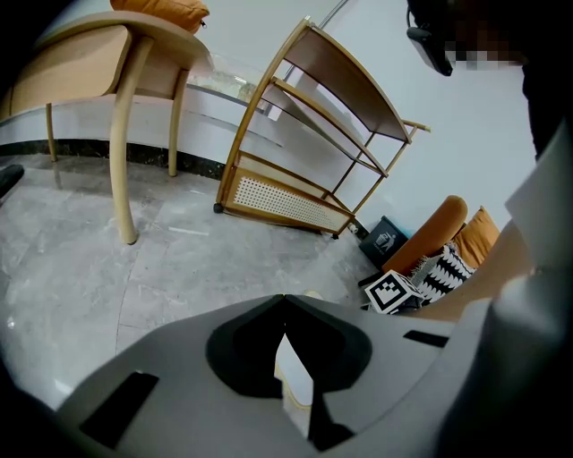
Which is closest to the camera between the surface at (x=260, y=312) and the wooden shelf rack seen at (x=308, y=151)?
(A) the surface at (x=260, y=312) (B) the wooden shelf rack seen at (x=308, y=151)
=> (A) the surface at (x=260, y=312)
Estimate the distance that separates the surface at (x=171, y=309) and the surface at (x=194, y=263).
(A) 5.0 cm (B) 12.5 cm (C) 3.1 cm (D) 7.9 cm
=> (B) 12.5 cm
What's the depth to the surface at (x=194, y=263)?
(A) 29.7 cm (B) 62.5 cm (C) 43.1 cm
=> (A) 29.7 cm
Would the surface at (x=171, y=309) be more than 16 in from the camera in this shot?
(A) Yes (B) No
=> (B) No
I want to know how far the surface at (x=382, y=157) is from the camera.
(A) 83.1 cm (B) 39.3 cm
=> (A) 83.1 cm
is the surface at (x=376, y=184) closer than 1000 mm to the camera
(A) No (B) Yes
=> (B) Yes
